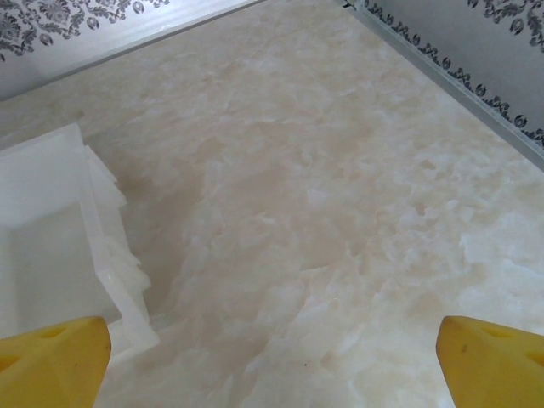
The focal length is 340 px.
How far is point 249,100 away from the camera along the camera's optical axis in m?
0.378

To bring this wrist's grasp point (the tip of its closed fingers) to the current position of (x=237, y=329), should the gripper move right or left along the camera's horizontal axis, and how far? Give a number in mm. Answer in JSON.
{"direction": "left", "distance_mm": 27}

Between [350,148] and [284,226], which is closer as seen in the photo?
[284,226]

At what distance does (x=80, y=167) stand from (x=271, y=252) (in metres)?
0.162

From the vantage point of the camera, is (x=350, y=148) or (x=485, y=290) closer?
(x=485, y=290)

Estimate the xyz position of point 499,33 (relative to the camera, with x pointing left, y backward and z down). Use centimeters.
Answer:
(-24.0, -34.9, -18.4)

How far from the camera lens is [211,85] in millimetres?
397

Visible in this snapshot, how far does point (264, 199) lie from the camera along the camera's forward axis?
1.014 feet

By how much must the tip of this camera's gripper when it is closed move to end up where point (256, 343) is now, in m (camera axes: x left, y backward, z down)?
(0.012, -0.153, 0.065)

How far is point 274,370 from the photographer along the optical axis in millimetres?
236

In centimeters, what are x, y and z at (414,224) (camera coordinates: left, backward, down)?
(-12.0, -28.1, 1.5)

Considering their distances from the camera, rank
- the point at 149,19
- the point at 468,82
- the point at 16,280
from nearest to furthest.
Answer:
the point at 16,280 < the point at 468,82 < the point at 149,19

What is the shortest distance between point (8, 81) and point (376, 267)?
49.3 centimetres

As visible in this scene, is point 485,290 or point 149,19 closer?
point 485,290

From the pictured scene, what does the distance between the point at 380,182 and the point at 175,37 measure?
1.130 ft

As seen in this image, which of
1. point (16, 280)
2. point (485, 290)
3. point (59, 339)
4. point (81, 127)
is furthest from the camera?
point (81, 127)

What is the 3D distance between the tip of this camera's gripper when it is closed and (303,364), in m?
0.163

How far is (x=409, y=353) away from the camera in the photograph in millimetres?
233

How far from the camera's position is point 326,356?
0.237 meters

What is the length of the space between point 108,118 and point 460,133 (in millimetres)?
381

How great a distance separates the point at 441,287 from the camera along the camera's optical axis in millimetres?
253

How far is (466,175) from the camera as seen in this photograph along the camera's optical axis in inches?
11.82

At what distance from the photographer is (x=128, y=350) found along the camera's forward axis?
221 mm

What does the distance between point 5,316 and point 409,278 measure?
1.045ft

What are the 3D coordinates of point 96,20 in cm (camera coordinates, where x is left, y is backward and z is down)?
(22.1, -41.5, -23.4)

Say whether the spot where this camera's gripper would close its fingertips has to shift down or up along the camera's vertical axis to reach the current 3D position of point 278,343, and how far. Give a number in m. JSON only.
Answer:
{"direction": "down", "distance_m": 0.065}

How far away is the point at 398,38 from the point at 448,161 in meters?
0.265
